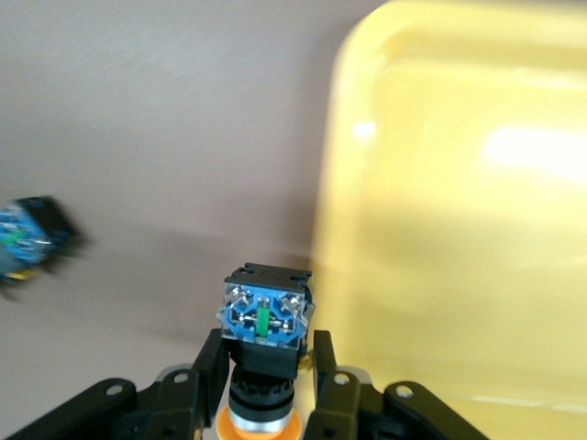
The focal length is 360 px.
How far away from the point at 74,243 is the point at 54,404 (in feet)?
0.428

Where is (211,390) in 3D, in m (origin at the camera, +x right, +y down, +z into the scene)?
(-0.031, 0.062, 0.129)

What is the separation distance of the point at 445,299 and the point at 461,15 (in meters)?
0.170

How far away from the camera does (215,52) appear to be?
0.211 m

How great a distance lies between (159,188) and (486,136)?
20.9cm

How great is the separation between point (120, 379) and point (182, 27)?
0.192 m

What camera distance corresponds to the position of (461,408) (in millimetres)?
255

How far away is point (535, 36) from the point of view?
181 millimetres

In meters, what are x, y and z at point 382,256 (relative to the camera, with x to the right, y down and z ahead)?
(0.057, 0.023, 0.234)

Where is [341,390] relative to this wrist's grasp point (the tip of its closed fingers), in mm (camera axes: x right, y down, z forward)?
(25, -7, -54)

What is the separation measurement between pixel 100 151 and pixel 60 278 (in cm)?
9.4

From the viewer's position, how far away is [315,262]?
0.777ft

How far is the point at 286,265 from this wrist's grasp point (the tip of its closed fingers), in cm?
8.0

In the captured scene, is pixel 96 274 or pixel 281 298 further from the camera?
pixel 96 274

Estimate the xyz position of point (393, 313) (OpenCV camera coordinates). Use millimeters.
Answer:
(67, 64, 243)

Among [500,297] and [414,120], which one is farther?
[500,297]

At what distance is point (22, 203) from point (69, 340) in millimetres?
105

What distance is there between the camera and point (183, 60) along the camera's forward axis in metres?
0.213

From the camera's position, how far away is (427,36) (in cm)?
18.5

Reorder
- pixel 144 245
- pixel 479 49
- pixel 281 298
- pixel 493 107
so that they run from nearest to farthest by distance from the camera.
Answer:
pixel 281 298 → pixel 479 49 → pixel 493 107 → pixel 144 245

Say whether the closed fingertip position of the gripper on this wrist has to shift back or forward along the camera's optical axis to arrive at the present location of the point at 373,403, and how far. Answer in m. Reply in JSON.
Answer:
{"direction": "back", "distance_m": 0.053}

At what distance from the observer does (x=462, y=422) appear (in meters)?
0.095

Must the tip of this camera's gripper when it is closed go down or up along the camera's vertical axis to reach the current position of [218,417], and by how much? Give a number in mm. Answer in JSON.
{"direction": "down", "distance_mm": 30}

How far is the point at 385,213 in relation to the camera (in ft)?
0.749

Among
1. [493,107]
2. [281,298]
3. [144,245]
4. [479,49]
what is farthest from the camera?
[144,245]

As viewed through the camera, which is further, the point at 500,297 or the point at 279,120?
the point at 500,297

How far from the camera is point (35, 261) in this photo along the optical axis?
0.220 metres
